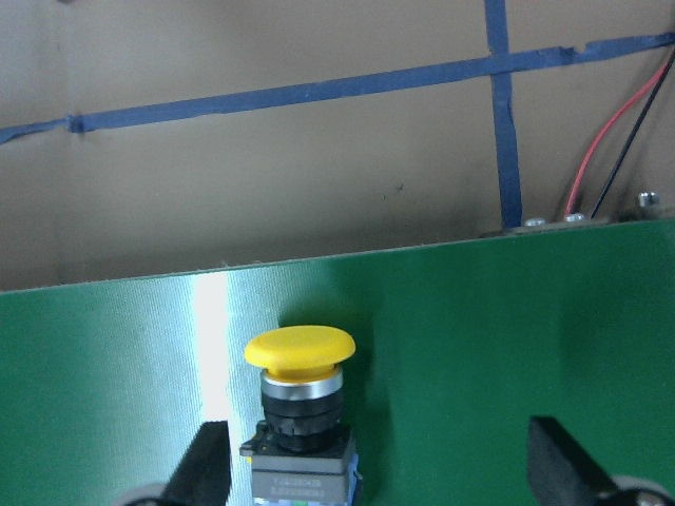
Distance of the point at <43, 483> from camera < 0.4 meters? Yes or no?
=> yes
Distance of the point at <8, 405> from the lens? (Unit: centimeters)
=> 21.4 centimeters
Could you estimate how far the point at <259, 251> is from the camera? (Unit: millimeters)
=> 269 millimeters
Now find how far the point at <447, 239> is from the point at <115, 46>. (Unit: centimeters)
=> 21.8 centimeters
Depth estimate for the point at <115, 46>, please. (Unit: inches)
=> 11.1 inches
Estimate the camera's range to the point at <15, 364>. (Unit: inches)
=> 8.4 inches
